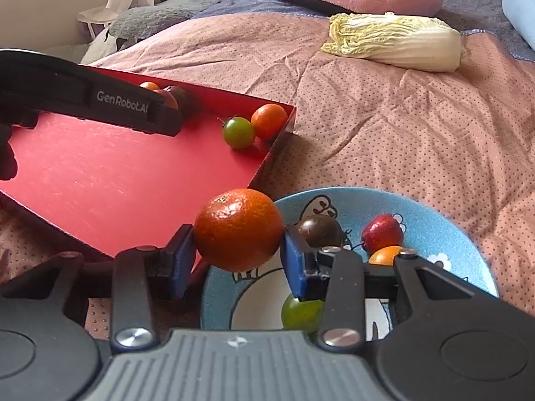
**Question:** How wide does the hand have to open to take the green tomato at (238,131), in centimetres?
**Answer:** Best guess: 3.1 centimetres.

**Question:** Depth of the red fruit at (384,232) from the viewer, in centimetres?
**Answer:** It's about 23.6 centimetres away.

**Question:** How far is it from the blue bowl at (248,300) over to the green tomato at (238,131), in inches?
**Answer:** Around 6.6 inches, point to point.

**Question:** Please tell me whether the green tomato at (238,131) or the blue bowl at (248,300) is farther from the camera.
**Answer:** It's the green tomato.

